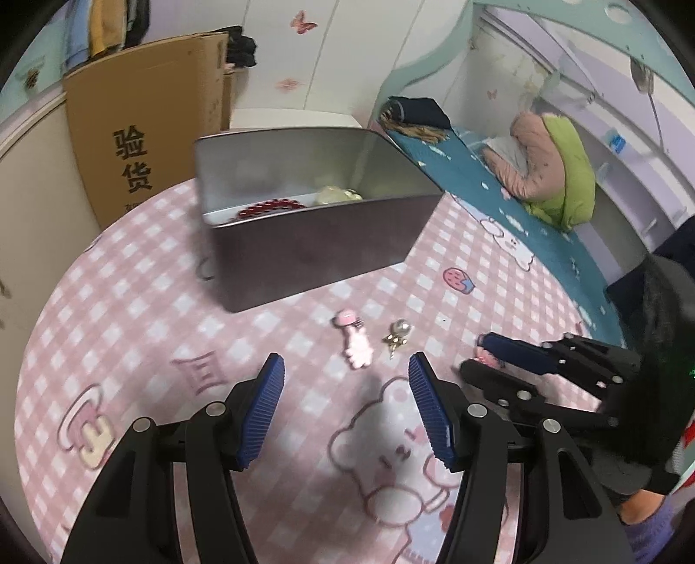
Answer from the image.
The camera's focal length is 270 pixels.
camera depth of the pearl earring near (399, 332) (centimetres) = 17.1
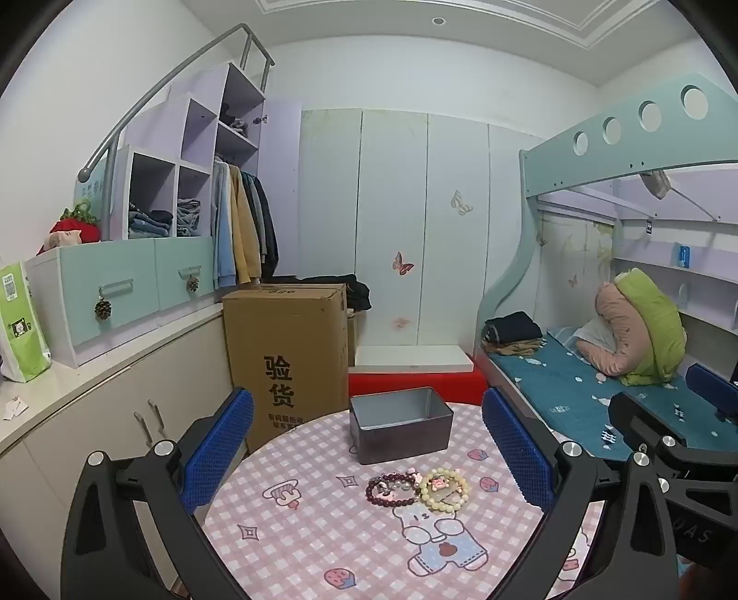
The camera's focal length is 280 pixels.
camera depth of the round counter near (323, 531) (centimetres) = 25.3
